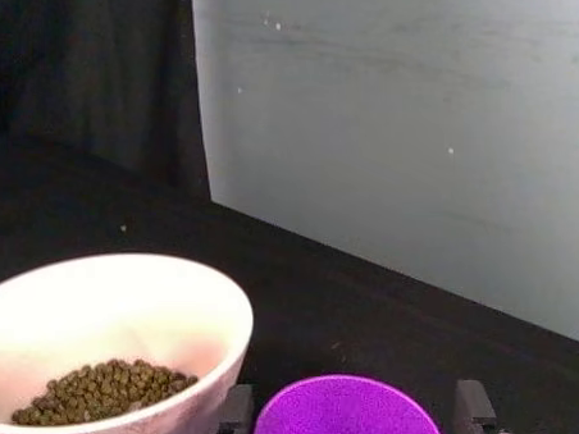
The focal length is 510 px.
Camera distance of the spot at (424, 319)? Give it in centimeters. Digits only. 37.7
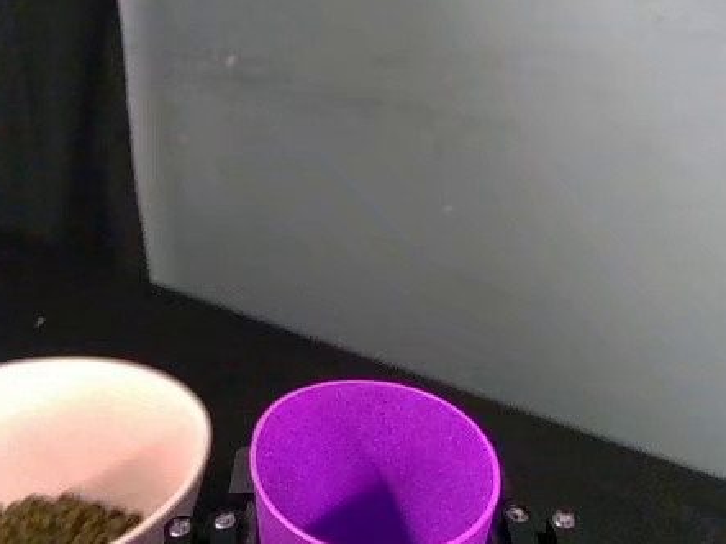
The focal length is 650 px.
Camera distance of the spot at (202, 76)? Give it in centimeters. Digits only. 85.9
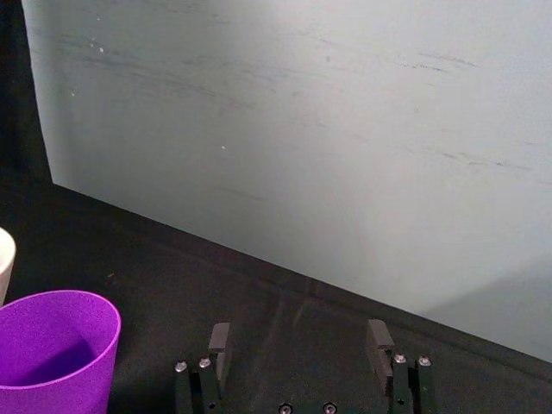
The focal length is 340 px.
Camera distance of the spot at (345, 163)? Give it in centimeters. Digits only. 65.4
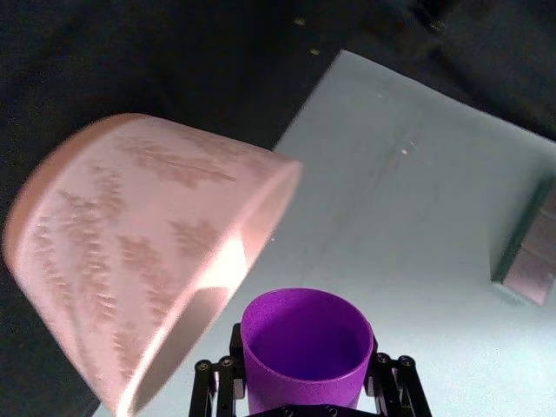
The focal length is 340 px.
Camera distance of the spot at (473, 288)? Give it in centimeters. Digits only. 71.5
